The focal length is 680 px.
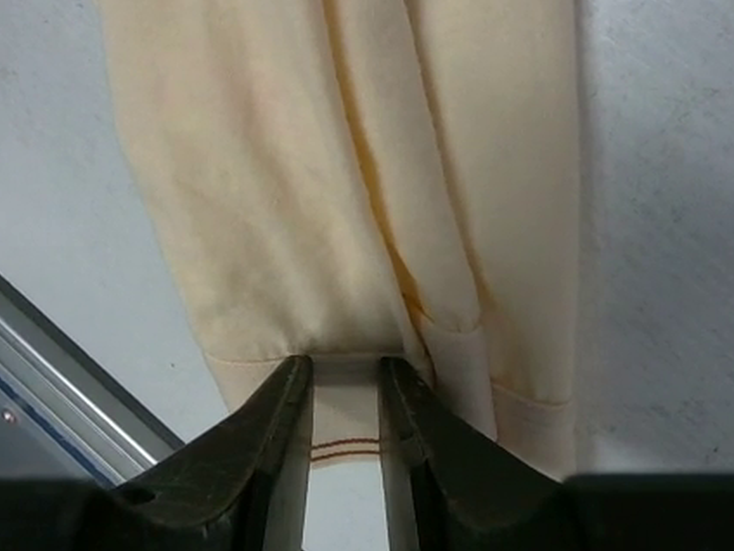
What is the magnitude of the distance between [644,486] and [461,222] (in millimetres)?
92

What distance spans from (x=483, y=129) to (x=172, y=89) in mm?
64

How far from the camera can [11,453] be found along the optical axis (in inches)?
15.91

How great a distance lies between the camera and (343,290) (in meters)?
0.140

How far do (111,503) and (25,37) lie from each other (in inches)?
6.73

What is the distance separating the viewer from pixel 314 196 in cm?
13.2

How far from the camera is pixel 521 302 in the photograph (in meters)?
0.126

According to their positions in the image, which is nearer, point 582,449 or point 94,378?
point 582,449

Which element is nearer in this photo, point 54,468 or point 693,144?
point 693,144

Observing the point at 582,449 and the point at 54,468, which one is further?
the point at 54,468

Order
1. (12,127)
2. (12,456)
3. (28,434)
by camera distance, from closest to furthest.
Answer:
(12,127), (28,434), (12,456)

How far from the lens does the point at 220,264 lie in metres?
0.152

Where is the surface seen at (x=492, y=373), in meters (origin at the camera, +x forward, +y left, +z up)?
(0.139, -0.025, -0.020)

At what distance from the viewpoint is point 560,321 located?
12.4cm

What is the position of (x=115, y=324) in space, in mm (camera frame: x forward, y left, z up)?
(236, 88, -17)

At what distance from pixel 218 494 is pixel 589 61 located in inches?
3.11

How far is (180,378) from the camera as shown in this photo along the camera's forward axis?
231 mm

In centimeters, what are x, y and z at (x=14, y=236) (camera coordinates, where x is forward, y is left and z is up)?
(24.2, 12.8, 1.4)

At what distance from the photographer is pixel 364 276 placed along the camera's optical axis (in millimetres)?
135

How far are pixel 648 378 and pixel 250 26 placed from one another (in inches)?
3.79

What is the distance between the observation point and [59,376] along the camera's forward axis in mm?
297

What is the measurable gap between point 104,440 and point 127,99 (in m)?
0.216

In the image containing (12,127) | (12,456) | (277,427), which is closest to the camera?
(277,427)
